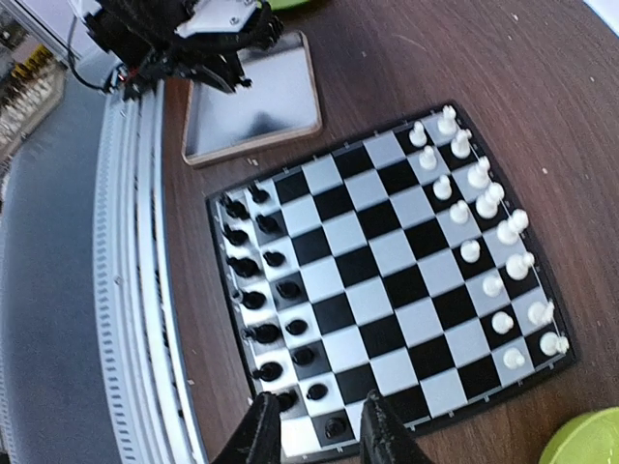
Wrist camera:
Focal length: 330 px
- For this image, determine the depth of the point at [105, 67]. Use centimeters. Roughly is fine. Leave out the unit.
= 52
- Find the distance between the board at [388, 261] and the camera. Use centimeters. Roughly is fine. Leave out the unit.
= 27
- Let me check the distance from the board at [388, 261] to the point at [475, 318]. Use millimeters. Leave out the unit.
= 88
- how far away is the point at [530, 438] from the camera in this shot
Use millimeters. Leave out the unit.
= 206
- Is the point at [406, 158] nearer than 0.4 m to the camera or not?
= yes
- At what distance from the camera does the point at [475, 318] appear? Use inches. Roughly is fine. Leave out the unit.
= 9
